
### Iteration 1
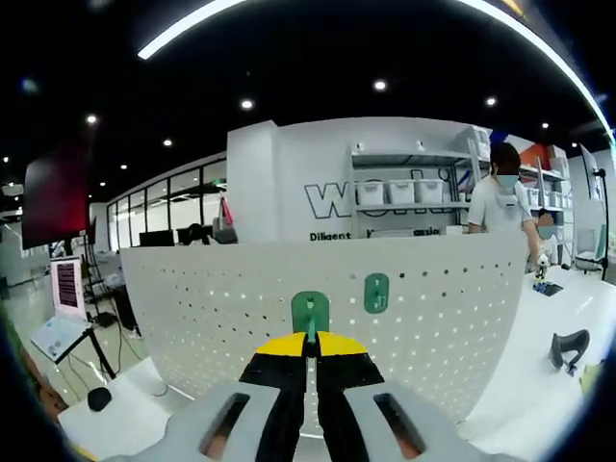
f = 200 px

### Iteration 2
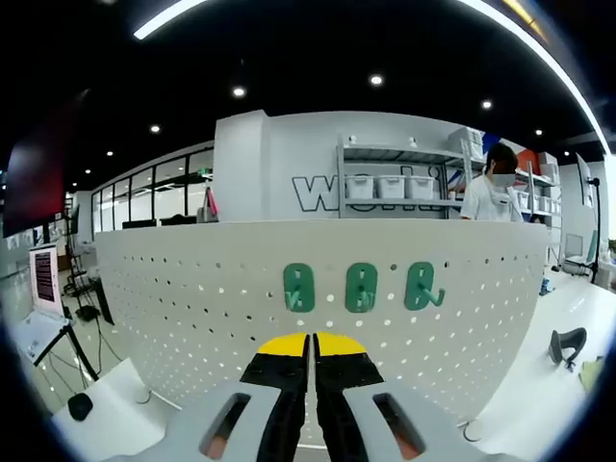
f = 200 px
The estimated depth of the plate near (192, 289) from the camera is 183 millimetres.
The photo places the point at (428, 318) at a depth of 156 millimetres.
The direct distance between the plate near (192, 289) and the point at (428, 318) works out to 236 millimetres.
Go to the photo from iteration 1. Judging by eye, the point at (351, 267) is 201 millimetres from the camera.
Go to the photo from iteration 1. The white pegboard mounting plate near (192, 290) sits 250 millimetres from the camera.
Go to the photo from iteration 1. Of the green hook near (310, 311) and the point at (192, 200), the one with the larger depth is the point at (192, 200).
